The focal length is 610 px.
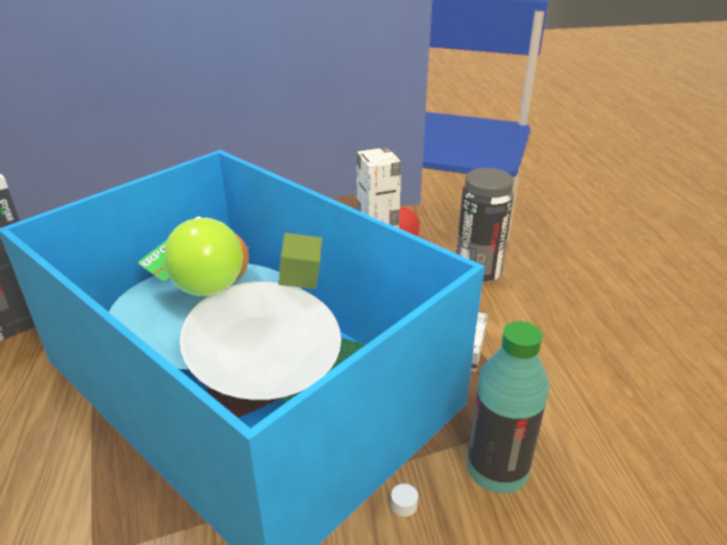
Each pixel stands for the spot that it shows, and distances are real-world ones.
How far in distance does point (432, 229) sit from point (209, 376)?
483 mm

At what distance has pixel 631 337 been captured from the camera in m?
1.869

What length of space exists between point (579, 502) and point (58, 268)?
1.832ft

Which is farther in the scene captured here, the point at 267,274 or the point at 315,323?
the point at 267,274

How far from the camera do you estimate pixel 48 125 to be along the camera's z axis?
1.039 m

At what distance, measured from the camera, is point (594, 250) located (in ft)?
7.492

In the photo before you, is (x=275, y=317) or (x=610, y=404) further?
(x=610, y=404)

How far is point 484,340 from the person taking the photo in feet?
2.341

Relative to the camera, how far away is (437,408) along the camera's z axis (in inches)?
22.73

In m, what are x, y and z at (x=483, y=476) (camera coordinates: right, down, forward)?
(0.105, 0.179, 0.539)

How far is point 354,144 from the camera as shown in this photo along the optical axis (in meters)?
1.162

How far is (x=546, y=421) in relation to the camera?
610 mm

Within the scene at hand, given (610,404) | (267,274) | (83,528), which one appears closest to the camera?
(83,528)

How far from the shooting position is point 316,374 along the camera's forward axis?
0.546m

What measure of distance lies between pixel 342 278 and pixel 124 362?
0.259 meters

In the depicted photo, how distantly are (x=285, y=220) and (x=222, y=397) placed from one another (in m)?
0.209

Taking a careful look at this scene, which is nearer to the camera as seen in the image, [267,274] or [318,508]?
[318,508]

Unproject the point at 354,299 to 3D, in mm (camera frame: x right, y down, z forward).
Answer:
(-9, 29, 674)

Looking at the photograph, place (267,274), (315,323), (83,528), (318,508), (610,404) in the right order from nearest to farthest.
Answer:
(318,508)
(83,528)
(315,323)
(267,274)
(610,404)

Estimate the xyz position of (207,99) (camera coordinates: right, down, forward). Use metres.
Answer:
(-0.271, -0.301, 1.064)

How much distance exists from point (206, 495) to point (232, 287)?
0.670 ft

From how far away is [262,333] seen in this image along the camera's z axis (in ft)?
1.949

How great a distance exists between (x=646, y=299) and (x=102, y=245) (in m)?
1.834
